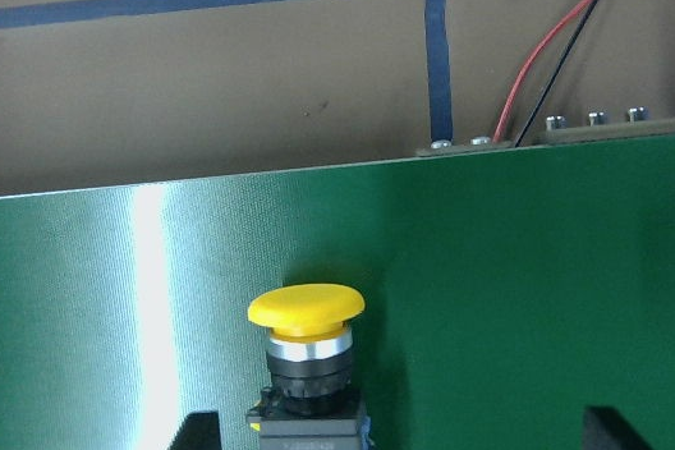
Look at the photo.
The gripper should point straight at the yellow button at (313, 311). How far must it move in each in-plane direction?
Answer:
left: 26 mm, up: 18 mm
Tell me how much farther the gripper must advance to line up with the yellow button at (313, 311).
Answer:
45 mm
